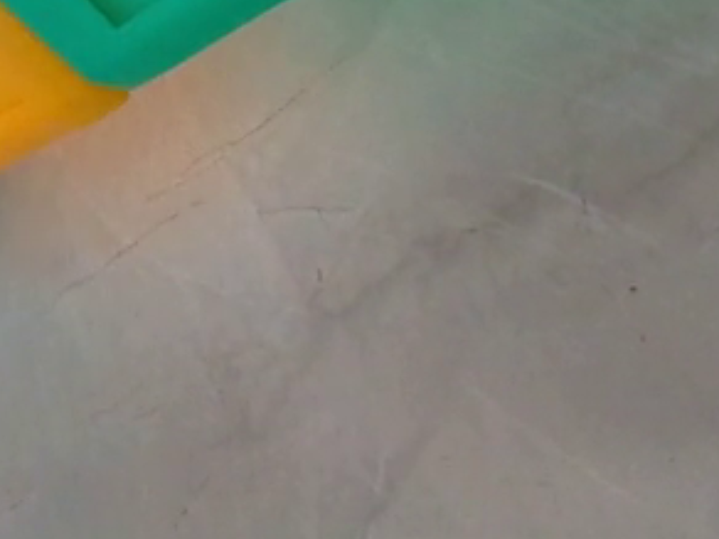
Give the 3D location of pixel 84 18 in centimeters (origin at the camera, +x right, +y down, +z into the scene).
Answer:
(-4.1, -3.8, 15.7)

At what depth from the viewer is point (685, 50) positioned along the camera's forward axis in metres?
0.124

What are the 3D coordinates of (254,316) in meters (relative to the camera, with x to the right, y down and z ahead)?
(-0.020, 0.009, 0.192)

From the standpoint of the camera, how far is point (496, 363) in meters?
0.147

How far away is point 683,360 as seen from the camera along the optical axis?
4.85 inches

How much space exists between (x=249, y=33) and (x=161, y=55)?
1.54 inches

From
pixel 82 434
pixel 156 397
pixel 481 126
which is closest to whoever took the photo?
pixel 481 126

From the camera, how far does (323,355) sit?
0.581 feet

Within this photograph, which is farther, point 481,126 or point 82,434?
point 82,434

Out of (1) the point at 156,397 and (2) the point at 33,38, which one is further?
(1) the point at 156,397

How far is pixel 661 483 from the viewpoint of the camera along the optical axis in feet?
0.410

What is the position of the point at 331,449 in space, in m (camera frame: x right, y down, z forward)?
(-0.005, 0.032, 0.176)

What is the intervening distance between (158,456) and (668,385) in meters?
0.128

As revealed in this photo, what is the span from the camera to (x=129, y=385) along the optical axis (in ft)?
0.744

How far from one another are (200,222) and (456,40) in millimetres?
75

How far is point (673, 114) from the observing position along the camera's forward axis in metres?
0.125

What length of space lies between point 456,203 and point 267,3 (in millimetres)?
40

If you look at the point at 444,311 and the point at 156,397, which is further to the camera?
the point at 156,397

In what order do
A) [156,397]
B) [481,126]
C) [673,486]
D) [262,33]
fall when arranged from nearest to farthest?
[673,486]
[481,126]
[262,33]
[156,397]

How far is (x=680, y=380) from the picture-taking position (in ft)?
0.404

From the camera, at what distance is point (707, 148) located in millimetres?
121

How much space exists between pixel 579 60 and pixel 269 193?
73mm
